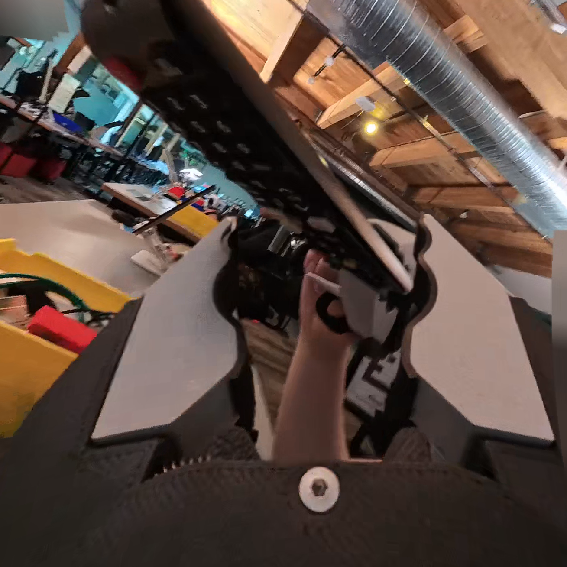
<question>How far is the point at (106, 260) from me, looking through this camera? Say it as you would aloud.</question>
<answer>Forty-five inches</answer>
<question>What's the as-the-crow-flies distance from the point at (106, 260) to the point at (546, 67)? Say it as you would aloud.</question>
<answer>One hundred nine inches</answer>
<question>ok so the point at (43, 193) and the point at (400, 452), which one is further away from the camera in this shot</question>
<answer>The point at (43, 193)</answer>
<question>For this image, is the camera closer to the point at (546, 67) or not, when compared with the point at (350, 390)?</question>
<answer>No</answer>
<question>Estimate how far the point at (350, 390) lies from the point at (43, 193) in the physical scene. Say it as you would aloud.</question>
<answer>One hundred seventy-five inches</answer>
<question>Could you estimate how far the point at (144, 403) is from the camera? Say it as you would aloud.</question>
<answer>Three inches</answer>
